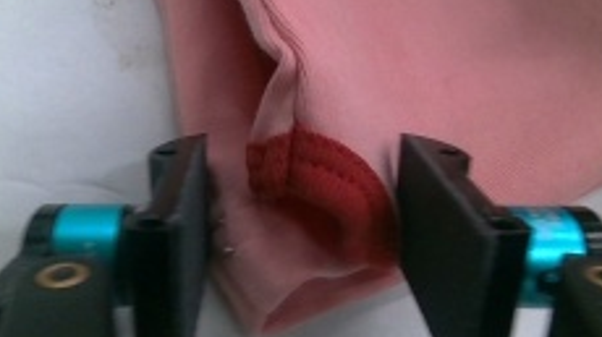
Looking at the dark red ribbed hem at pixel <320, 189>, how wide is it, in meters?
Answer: 0.016 meters.
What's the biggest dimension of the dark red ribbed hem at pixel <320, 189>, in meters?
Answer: 0.030 meters.
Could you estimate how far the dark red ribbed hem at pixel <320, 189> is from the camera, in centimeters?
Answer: 9.6 centimeters.
